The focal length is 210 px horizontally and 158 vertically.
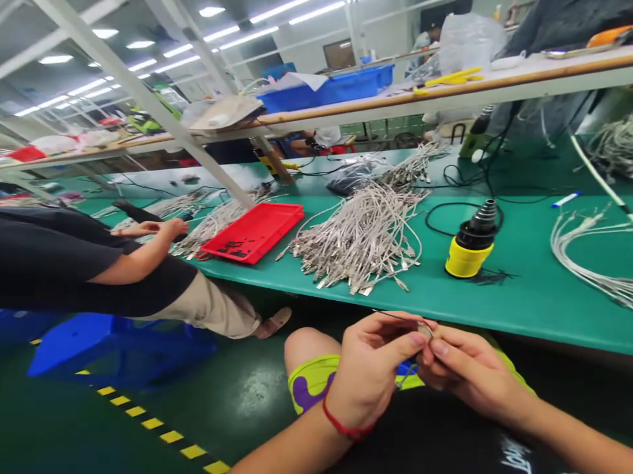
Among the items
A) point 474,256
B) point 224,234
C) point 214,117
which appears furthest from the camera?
point 224,234

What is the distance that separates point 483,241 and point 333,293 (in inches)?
15.93

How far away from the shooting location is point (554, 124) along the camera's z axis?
743 mm

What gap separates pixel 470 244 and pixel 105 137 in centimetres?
175.8

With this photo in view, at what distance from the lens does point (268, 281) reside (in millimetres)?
684

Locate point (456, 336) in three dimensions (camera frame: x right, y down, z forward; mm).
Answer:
(143, 135, 192)

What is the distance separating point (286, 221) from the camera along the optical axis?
0.848 meters

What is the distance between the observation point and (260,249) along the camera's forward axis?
75.5cm

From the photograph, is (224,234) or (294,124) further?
(224,234)

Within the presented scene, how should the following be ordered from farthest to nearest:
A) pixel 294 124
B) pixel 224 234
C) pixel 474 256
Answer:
pixel 224 234
pixel 294 124
pixel 474 256

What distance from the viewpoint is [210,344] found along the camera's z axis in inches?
55.32

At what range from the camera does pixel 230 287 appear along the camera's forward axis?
3.345ft

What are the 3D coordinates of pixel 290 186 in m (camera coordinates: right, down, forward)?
(-0.136, -0.372, 1.191)

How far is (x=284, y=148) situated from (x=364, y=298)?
2.635 meters

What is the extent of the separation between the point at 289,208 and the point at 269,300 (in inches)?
30.76

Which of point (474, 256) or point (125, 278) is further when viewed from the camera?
point (125, 278)

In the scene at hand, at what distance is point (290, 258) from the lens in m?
0.735

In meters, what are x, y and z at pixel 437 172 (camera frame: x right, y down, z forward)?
(0.569, -0.401, 0.888)

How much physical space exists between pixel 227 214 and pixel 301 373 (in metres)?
0.878

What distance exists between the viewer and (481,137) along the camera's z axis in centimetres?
80.0

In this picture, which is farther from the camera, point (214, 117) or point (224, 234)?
point (224, 234)

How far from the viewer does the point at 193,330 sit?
53.63 inches

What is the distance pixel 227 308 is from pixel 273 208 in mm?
580
